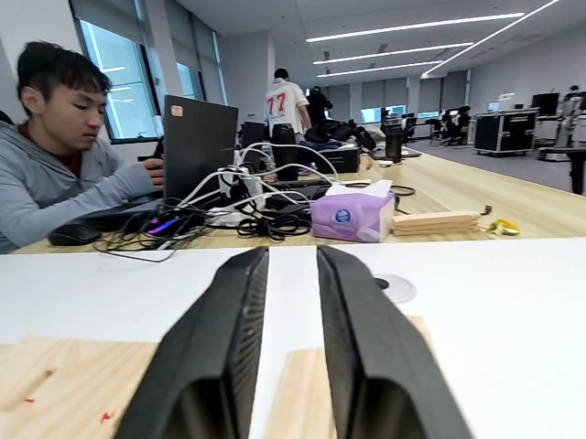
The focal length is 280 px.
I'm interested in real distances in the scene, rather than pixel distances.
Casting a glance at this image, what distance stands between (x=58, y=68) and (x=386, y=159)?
1217 mm

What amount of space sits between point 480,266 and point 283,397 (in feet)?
0.938

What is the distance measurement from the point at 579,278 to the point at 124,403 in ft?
1.390

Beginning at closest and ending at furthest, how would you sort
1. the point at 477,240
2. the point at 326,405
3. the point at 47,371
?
1. the point at 326,405
2. the point at 47,371
3. the point at 477,240

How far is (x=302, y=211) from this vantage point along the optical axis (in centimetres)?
55.7

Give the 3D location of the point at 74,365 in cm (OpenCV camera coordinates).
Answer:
(-16.0, 9.5, 20.3)

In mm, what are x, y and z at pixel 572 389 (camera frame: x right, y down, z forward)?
(182, 100, 175)

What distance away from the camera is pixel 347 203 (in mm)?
448

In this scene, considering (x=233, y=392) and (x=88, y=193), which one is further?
(x=88, y=193)

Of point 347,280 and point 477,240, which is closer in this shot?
point 347,280

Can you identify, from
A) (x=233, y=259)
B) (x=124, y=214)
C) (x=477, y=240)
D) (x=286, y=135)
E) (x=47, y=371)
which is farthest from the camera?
(x=286, y=135)

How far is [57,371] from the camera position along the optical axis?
0.199 metres

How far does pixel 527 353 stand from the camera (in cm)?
20.6

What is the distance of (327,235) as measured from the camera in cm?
47.4

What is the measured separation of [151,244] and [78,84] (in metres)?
0.549

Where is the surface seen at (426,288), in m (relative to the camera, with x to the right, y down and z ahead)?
(0.143, 0.057, 0.298)

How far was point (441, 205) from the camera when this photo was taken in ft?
2.009

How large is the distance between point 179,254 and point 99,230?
0.318 metres

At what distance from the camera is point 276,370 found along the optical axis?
213 millimetres

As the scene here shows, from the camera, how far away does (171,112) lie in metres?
0.542

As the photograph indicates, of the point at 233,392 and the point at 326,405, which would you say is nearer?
the point at 233,392

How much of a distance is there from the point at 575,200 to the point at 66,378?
2.659ft

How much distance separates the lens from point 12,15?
1.170 meters
